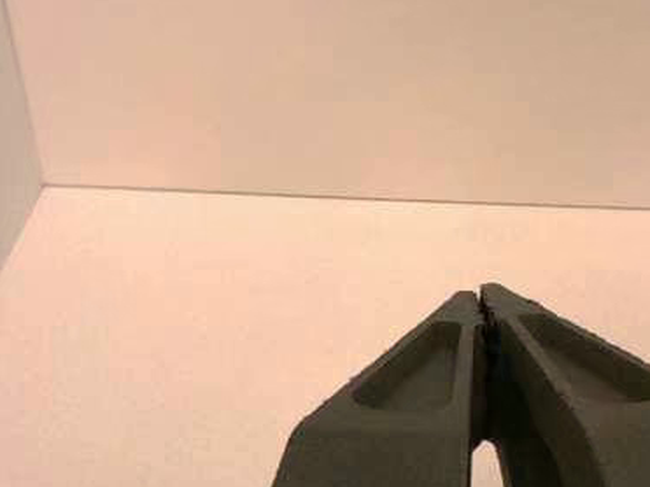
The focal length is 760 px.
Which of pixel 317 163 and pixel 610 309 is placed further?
pixel 317 163

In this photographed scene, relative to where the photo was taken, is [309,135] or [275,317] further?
[309,135]

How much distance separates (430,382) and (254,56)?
558 millimetres

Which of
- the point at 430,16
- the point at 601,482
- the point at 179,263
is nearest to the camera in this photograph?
the point at 601,482

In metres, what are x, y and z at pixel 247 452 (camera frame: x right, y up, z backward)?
(-0.049, -0.139, -0.531)

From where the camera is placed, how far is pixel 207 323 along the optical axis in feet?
1.985

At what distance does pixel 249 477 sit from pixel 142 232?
0.247 metres

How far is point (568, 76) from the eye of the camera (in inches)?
24.21

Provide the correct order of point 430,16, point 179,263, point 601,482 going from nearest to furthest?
point 601,482 → point 430,16 → point 179,263

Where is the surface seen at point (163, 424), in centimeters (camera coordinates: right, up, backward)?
(-10.6, -12.2, -54.6)

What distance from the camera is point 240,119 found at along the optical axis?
66.8cm

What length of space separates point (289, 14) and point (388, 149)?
0.153m

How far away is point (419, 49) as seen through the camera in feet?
1.998

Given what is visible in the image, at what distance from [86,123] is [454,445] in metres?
0.649

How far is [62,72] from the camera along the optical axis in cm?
64.6

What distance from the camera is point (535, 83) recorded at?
62.2 cm

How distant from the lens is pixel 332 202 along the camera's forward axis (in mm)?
704

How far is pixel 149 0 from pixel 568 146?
0.376 metres

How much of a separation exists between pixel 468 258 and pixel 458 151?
9.9 cm

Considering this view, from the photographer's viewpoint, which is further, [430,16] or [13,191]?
[13,191]

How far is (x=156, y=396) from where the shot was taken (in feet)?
1.843

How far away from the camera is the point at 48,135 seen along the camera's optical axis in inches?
27.18

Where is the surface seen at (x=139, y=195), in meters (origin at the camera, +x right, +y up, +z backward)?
(-0.162, 0.045, -0.704)
